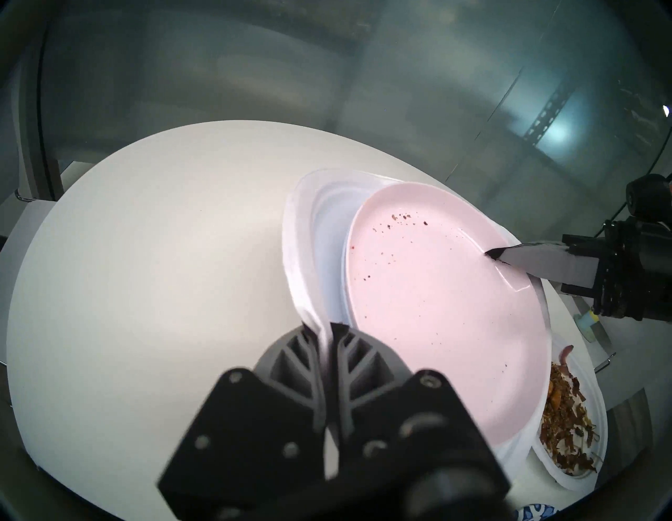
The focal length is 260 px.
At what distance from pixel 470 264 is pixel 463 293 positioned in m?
0.033

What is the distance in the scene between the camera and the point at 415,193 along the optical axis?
0.200 metres

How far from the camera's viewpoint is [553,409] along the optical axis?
0.859ft

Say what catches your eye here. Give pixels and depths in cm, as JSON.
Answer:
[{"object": "large white plate", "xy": [302, 254], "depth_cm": 12.5}]

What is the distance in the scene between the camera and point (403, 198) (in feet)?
0.643

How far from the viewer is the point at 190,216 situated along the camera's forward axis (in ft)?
0.929

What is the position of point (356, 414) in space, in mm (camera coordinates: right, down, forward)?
(6, 41, 65)

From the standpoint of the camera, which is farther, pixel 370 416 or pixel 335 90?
pixel 335 90

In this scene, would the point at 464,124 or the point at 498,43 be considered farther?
the point at 464,124

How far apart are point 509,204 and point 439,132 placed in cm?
53.4

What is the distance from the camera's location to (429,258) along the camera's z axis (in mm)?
190

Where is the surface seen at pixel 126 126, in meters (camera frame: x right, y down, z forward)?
(-0.595, -0.379, 0.612)

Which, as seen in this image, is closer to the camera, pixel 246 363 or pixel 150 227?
pixel 246 363

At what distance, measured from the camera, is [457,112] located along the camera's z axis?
28.62 inches

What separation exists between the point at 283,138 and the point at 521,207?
1099 millimetres

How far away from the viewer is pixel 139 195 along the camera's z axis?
0.273 meters

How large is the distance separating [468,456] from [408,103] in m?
0.836

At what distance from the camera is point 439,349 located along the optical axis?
0.512ft
